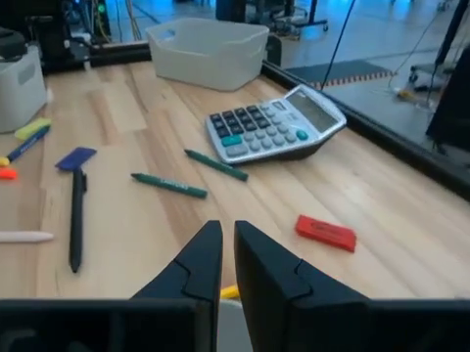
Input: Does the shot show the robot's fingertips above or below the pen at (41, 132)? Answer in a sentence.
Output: The robot's fingertips appear below the pen at (41, 132) in the shot.
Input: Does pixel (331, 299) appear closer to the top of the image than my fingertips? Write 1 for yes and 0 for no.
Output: 0.
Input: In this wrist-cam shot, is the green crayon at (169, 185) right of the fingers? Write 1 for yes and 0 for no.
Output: 0
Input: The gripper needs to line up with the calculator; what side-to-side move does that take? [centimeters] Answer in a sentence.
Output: Seen from the wrist camera, the calculator is offset from the fingertips by 8.2 cm to the right.
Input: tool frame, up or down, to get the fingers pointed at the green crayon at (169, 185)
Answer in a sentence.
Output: In the gripper frame, pointing straight at the green crayon at (169, 185) requires the gripper to move down.
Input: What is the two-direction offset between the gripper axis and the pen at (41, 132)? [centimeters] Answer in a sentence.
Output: Aligning the claw with the pen at (41, 132) in gripper coordinates takes 22.6 cm to the left and 3.3 cm down.
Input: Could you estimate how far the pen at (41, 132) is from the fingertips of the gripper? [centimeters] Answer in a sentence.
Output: Measured at the fingertips, my distance to the pen at (41, 132) is 39.3 cm.
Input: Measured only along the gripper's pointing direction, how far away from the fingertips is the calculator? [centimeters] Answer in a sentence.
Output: The remaining forward travel before the fingers are even with the calculator is 28.0 cm.
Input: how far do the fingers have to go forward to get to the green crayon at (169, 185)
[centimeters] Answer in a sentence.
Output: Ignoring sideways offset, the green crayon at (169, 185) is ahead of the fingertips along the tool axis by 20.6 cm.
